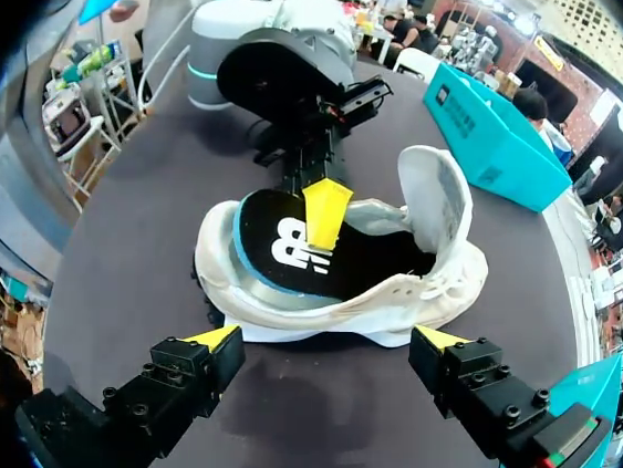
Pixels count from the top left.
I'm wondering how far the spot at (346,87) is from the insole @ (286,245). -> ~13.1 centimetres.
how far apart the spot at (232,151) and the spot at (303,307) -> ~26.8 centimetres.
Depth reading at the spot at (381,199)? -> ~30.1 centimetres.
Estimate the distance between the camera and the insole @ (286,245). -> ~12.7 centimetres.
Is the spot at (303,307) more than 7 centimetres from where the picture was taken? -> Yes.
